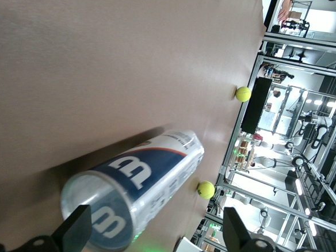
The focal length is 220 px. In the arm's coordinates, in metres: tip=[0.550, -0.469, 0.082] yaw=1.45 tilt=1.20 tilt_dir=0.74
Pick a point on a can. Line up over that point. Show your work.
Can: pixel (144, 180)
Where the gripper would land: (127, 204)
Error right in the image ≈ 0.025 m
Error up in the image ≈ -0.001 m
Image right, in the arm's axes = (cos(yaw), sin(yaw)) = (cos(1.45), sin(1.45)) = (0.121, 0.993)
Image up, in the arm's axes = (-sin(yaw), cos(yaw)) = (-0.993, 0.121)
Move = error right × image right + error up × image up = 0.025 × (0.121, 0.993) + (-0.001) × (-0.993, 0.121) = (0.004, 0.025) m
New position = tip + move = (0.550, -0.469) + (0.004, 0.025) = (0.554, -0.444) m
Length of the move = √(0.004² + 0.025²) = 0.025 m
Already lined up (within 0.02 m)? 0.025 ≥ 0.02, so no
